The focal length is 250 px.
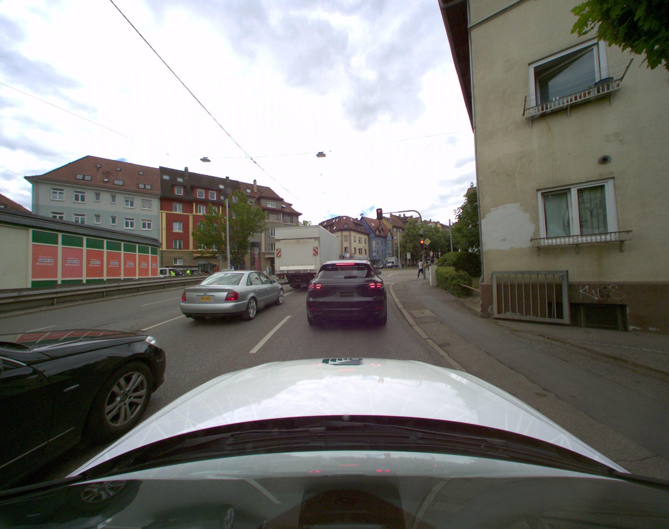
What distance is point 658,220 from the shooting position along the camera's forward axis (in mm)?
4730

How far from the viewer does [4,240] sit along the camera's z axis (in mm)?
10085

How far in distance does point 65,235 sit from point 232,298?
41.1ft

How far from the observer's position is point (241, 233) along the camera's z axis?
29181 mm

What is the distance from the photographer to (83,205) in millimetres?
37239

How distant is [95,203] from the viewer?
1498 inches

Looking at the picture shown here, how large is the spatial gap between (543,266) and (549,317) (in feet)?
3.70

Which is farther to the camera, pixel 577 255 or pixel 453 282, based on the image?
pixel 453 282

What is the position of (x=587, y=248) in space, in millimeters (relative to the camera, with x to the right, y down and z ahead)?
(5232, -306, 5277)

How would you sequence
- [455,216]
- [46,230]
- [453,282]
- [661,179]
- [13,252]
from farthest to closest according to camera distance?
[455,216] > [46,230] > [13,252] > [453,282] > [661,179]

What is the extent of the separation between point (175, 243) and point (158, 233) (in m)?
6.43

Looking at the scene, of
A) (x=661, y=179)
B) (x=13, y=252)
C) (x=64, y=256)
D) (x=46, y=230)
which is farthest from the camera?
(x=64, y=256)

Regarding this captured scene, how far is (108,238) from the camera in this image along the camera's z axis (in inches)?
577

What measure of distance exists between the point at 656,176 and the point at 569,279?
2.32 meters

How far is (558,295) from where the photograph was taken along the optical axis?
17.8ft

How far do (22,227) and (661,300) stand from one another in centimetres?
2040

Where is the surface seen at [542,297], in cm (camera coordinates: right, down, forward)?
(453, 77, 557)

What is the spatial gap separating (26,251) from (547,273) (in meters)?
18.8

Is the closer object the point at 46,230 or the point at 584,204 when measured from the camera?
the point at 584,204

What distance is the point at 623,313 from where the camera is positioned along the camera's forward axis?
4.92m

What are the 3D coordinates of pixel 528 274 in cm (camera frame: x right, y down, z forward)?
(435, 26, 575)

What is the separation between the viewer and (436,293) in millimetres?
10113

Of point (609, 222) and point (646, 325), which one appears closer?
point (646, 325)
